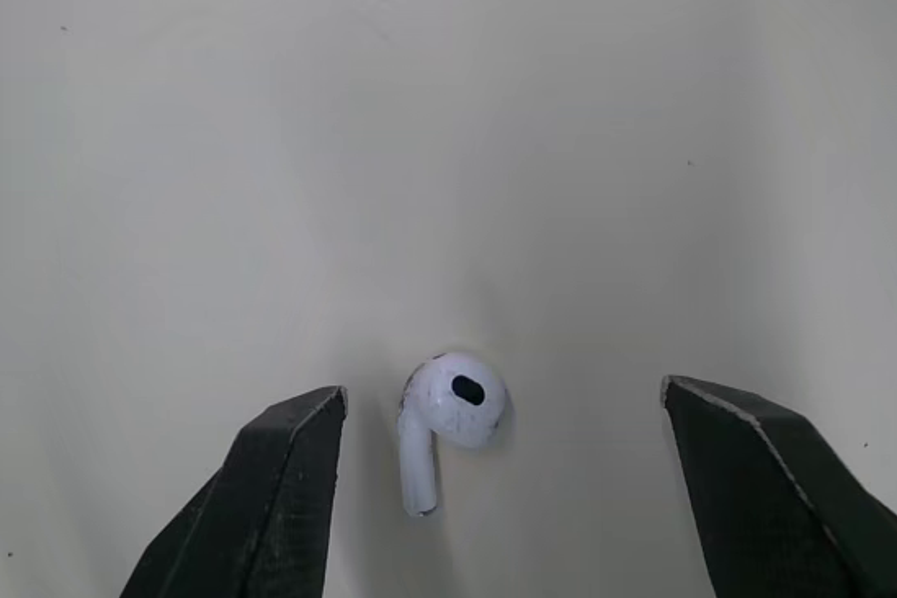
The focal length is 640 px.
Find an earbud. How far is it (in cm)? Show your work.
Pixel: (455, 397)
Opposite edges: (400, 470), (484, 363)
Size in pixels = √((484 - 400)² + (470 - 363)²) = 136 px
Actual size ≈ 2.3 cm
Distance = focal length × actual size / size in pixels = 640 × 2.3 / 136 = 10.8 cm
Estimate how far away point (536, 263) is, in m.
0.11
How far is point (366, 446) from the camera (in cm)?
10.9
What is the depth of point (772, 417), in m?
0.08
